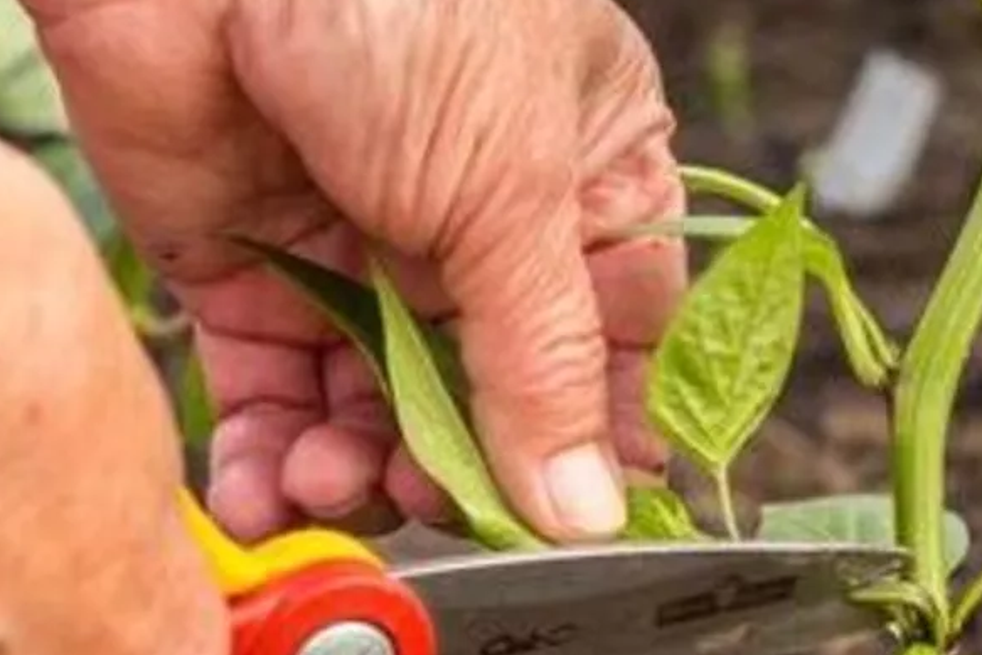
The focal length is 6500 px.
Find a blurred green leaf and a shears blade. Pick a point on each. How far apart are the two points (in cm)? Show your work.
Blurred green leaf: pixel (440, 423), depth ≈ 95.4 cm
Shears blade: pixel (632, 615), depth ≈ 96.3 cm
Gap in the image plane ≈ 4.0 cm
Depth gap = 96.3 − 95.4 = 0.9 cm
Straight-line distance = √(gap in the image plane² + depth gap²) = √(4.0² + 0.9²) = 4.1 cm
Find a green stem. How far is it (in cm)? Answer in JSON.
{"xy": [962, 320], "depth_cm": 94.6}
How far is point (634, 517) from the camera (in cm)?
97.7
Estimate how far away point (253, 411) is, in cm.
103.5
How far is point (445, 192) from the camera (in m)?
0.96
